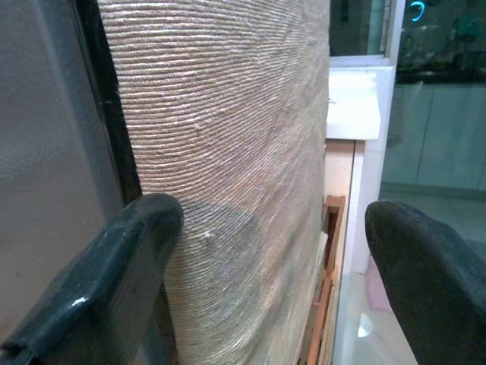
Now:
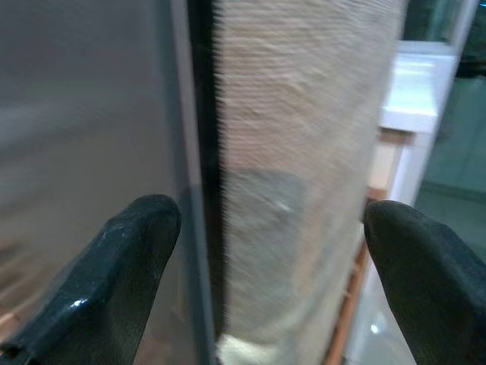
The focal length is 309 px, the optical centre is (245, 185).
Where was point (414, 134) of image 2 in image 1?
[363, 141]
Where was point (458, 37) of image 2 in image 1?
[392, 49]
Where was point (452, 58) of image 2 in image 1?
[390, 68]
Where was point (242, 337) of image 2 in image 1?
out of view
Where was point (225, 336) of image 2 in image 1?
out of view
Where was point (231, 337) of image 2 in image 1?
out of view
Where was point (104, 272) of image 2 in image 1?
on the gripper
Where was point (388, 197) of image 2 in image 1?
[348, 203]
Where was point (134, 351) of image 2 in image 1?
on the gripper
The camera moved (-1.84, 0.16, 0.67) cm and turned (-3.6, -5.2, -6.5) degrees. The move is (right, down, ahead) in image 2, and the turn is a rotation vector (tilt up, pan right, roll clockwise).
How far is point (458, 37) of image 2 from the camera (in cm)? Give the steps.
In image 1: (392, 49)
Lens distortion: small
Without the rotation = (392, 49) rotated by (3.6, 5.2, 6.5) degrees = (450, 38)
Disparity in x = 450 − 458 = -8 px, too small to triangulate
Estimated depth ≈ 89.8 cm
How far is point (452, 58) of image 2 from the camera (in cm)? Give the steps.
In image 1: (390, 68)
Lens distortion: small
Without the rotation = (390, 68) rotated by (3.6, 5.2, 6.5) degrees = (445, 59)
Disparity in x = 445 − 452 = -7 px, too small to triangulate
Estimated depth ≈ 91.5 cm
